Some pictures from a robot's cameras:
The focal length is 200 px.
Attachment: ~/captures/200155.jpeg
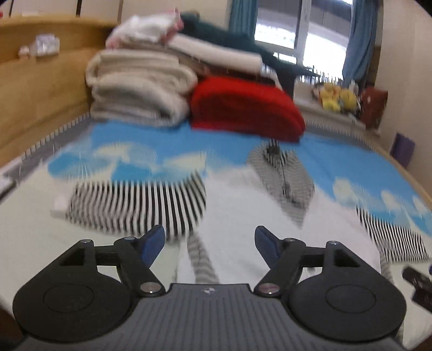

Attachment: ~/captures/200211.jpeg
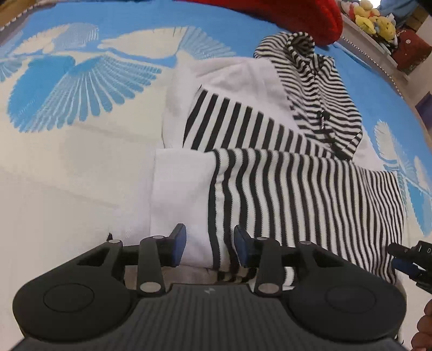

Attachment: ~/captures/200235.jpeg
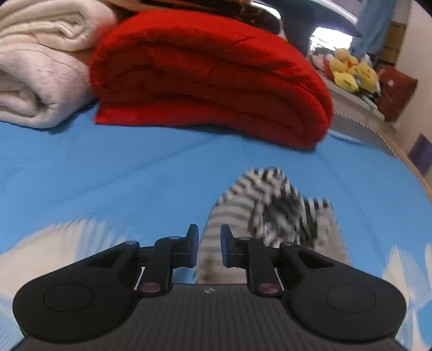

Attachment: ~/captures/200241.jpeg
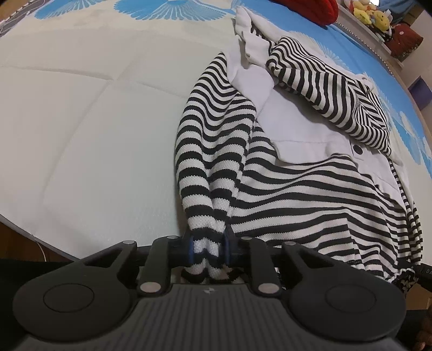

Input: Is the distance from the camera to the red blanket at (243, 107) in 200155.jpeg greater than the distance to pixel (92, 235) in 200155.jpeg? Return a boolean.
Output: True
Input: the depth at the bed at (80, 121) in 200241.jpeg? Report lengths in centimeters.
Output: 17.6 centimeters.
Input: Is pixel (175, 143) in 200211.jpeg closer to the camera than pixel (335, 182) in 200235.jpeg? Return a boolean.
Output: True
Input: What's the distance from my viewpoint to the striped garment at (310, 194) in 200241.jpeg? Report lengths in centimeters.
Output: 19.6 centimeters.
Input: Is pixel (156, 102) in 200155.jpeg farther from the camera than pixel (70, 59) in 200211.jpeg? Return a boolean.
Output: True
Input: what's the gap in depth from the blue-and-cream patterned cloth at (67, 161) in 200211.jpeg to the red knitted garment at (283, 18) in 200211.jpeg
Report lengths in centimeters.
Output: 28.0 centimeters.
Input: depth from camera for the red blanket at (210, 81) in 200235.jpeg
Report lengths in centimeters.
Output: 33.1 centimeters.
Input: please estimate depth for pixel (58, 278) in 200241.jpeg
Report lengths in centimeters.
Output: 5.1 centimeters.
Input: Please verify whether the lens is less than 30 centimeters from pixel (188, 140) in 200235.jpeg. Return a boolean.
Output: False
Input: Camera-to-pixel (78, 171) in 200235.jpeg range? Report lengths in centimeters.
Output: 27.4 centimeters.
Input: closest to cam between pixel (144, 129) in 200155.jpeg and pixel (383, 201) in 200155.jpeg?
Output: Pixel (383, 201) in 200155.jpeg.
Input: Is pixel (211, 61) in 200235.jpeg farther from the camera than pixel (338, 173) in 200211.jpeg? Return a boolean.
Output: True
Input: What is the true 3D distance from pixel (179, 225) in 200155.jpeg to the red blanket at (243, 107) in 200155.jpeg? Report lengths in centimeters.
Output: 64.7 centimeters.
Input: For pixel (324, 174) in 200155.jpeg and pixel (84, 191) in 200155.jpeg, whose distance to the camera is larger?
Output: Pixel (324, 174) in 200155.jpeg.
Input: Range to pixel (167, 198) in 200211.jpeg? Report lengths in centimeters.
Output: 16.9 centimeters.
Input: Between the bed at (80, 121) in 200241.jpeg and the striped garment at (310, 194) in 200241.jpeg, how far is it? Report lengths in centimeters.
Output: 25.9 centimeters.
